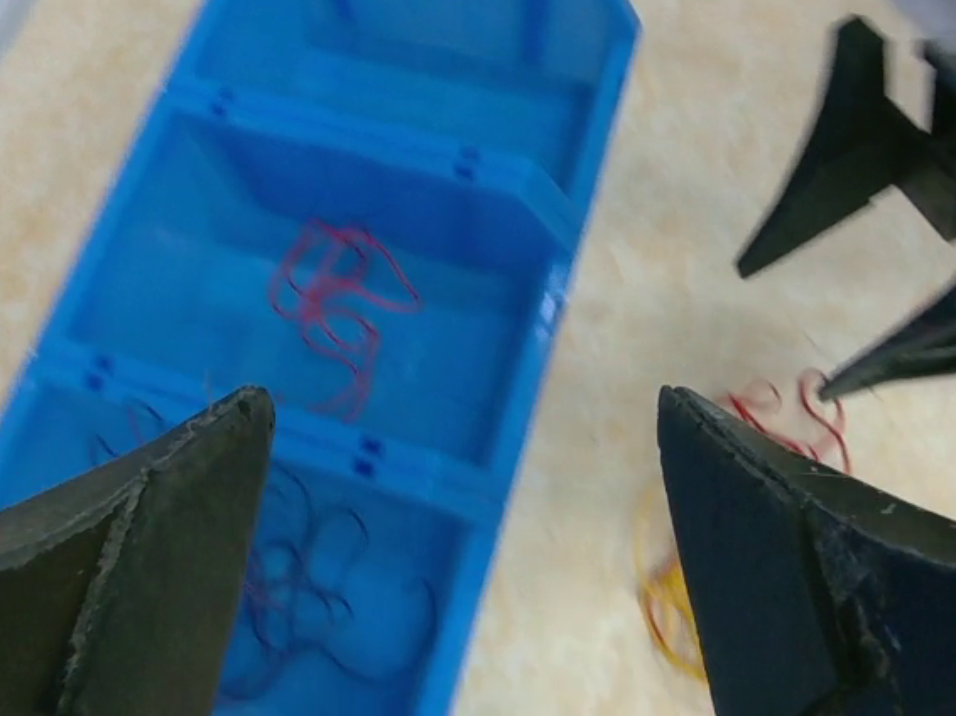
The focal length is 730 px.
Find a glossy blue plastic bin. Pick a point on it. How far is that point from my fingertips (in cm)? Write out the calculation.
Where the fingertips would meet: at (462, 407), depth: about 14.9 cm
Glossy blue plastic bin: at (389, 100), depth: about 50.7 cm
Forward = object depth - fingertip depth = 50.7 - 14.9 = 35.8 cm
Right of the fingertips: about -5.1 cm
Down from the fingertips: about -16.7 cm
Distance = sqrt(forward^2 + right^2 + down^2) = sqrt(35.8^2 + (-5.1)^2 + (-16.7)^2) = 39.8 cm
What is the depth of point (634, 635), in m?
0.40
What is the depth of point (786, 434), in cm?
43.0
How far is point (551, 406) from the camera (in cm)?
44.1
